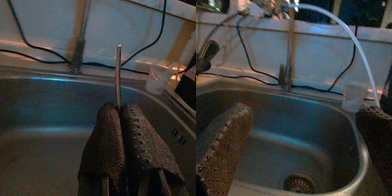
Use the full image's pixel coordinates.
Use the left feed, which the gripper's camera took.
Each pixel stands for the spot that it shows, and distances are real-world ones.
Question: Measure the spot at pixel [144, 84] to the spot at pixel [130, 98], straight line. No need to be exact.
Answer: ~7 centimetres

Question: Compared with the spot at pixel [69, 11], is the spot at pixel [115, 135] closer to the camera? Answer yes or no.
Answer: yes

Question: what is distance of the spot at pixel [144, 84] to the camera
No need to be exact.
Answer: ~50 centimetres

Question: More than 90 centimetres between the camera and the spot at pixel [9, 136]? Answer yes or no.
Answer: no

Question: Under 83 centimetres from the camera, the spot at pixel [45, 172]? Answer yes or no.
Answer: yes

Question: What's the distance from my viewpoint to the spot at pixel [147, 85]? No need to be exact.
Answer: ~47 centimetres

Question: What is the depth value of the spot at pixel [130, 98]? No need to be exact.
Answer: ~47 centimetres

